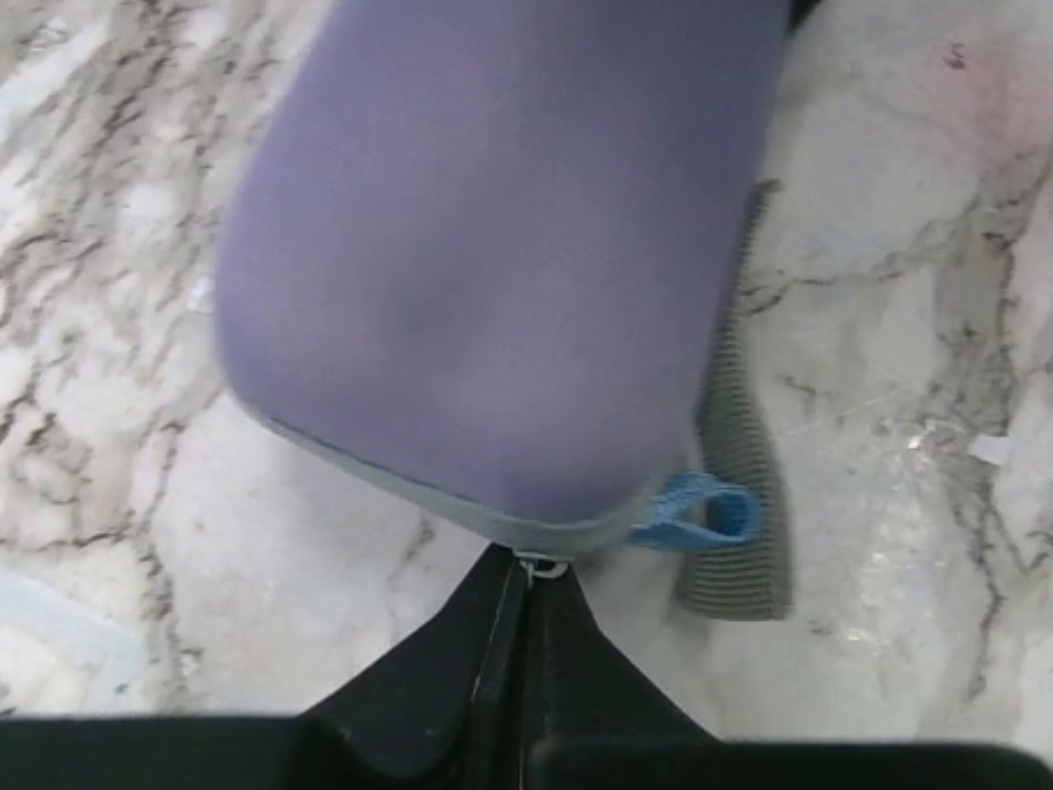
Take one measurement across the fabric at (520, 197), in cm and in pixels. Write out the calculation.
Real size ≈ 6.2 cm
Endpoints: (263, 142), (742, 245)
Size in the image = sqrt((742 - 263)^2 + (245 - 142)^2) = 490 px
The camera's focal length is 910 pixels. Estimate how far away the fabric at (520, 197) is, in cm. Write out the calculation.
Distance from the camera = focal length * real size / size in the image = 910 * 6.2 / 490 = 11.5 cm
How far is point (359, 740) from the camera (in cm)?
7.3
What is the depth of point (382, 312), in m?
0.107
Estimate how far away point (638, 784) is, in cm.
3.3
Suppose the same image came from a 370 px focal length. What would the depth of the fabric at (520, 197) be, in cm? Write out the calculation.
Distance from the camera = focal length * real size / size in the image = 370 * 6.2 / 490 = 4.7 cm
